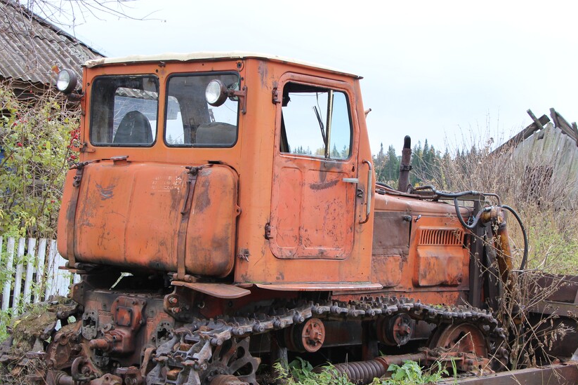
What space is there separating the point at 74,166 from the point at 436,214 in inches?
136

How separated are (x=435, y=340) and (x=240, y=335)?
251 cm

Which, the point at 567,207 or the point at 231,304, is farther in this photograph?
the point at 567,207

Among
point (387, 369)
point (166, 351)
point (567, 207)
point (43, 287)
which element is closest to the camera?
point (166, 351)

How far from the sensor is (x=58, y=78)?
20.1 feet

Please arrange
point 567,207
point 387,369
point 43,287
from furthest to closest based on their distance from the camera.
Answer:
point 567,207 > point 43,287 > point 387,369

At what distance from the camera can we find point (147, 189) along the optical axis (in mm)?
5588

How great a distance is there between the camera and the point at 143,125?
603 centimetres

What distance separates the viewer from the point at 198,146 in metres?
5.66

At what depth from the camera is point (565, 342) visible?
7667mm

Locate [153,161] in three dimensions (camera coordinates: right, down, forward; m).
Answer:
(-1.04, -0.24, 5.86)

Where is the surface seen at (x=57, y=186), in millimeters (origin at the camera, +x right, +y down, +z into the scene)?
(-2792, -75, 9276)

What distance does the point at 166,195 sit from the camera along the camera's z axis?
5.48 metres

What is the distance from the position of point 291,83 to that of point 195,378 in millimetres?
2267

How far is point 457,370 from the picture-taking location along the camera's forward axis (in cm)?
685

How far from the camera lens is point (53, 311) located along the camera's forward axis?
619 cm

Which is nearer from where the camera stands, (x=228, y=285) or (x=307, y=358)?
(x=228, y=285)

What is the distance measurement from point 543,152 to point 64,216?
47.2 ft

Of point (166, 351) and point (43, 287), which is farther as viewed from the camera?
point (43, 287)

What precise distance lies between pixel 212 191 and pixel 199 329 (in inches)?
37.5

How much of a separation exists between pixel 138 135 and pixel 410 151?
9.67 ft

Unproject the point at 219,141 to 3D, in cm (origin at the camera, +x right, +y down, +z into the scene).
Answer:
(-51, -37, 558)

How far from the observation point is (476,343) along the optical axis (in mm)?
7352
